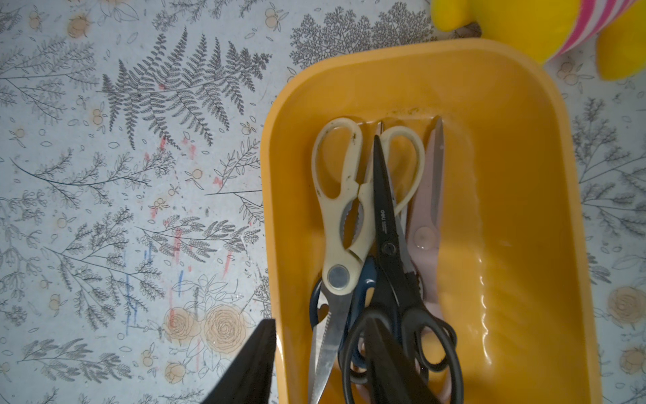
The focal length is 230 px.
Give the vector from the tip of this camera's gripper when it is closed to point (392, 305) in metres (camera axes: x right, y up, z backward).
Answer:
(0.046, -0.011, -0.048)

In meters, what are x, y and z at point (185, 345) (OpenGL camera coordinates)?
(-0.115, -0.115, -0.194)

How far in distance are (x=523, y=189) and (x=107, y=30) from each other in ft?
1.160

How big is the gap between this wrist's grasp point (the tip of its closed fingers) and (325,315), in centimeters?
7.2

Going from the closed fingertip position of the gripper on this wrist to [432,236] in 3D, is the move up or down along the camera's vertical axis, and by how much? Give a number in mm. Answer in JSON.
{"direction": "up", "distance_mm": 26}

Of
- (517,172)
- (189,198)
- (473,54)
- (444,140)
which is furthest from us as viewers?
(189,198)

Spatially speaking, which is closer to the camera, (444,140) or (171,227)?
(444,140)

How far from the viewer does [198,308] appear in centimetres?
19.4

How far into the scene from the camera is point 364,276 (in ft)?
0.517

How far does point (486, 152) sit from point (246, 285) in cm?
21.1

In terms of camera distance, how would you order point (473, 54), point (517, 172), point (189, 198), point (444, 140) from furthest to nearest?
1. point (189, 198)
2. point (444, 140)
3. point (517, 172)
4. point (473, 54)

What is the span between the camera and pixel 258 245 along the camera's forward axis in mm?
192

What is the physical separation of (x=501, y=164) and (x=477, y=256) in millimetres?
66

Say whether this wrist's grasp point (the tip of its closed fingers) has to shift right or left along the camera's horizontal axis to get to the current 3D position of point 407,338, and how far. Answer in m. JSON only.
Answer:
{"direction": "right", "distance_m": 0.053}

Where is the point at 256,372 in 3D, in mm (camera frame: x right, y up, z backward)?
(-19, -48, -68)

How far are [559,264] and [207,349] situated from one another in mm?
252

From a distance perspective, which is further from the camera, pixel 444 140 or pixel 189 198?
pixel 189 198

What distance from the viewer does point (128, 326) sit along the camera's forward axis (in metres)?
0.199

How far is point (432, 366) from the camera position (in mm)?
146

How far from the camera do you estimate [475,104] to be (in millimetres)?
154

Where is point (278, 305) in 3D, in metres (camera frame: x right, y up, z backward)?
(-0.023, -0.052, -0.123)

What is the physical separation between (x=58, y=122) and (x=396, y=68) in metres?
0.294

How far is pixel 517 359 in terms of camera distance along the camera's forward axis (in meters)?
0.153

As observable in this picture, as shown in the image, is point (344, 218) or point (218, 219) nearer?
point (344, 218)

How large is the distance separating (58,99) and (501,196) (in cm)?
38.0

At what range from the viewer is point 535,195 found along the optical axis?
0.433 feet

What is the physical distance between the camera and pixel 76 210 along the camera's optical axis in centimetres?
20.4
